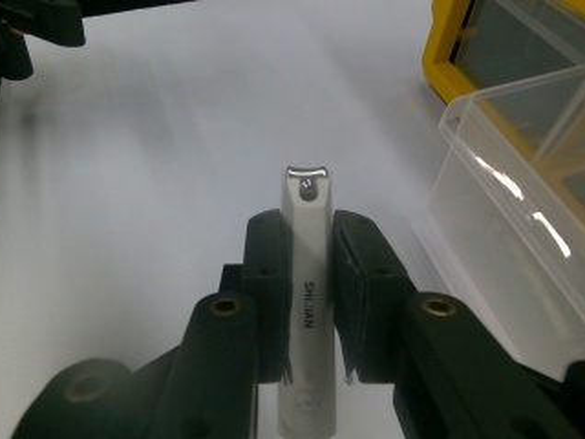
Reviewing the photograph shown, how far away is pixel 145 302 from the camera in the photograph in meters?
0.230

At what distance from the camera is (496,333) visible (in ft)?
0.732

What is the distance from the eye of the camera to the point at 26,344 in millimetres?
213

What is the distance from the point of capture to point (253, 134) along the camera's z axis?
0.310 metres

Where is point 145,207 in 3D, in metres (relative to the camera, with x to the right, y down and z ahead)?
(-0.101, -0.008, 0.268)

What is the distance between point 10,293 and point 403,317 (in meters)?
0.249

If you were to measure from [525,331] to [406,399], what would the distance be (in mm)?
167

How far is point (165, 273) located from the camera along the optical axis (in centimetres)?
24.1

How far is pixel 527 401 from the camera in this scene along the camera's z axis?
50mm

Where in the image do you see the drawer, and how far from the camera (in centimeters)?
(543, 238), 14.7 centimeters

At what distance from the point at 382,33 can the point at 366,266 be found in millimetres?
374

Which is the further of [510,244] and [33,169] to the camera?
[33,169]

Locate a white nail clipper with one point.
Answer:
(306, 275)

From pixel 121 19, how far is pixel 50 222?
0.844 ft

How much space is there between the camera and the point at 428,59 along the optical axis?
327mm

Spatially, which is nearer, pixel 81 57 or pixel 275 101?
pixel 275 101

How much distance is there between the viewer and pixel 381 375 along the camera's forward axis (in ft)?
0.254

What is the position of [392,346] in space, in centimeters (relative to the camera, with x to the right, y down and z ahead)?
(1.9, 2.4, 7.6)

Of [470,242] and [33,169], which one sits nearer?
[470,242]
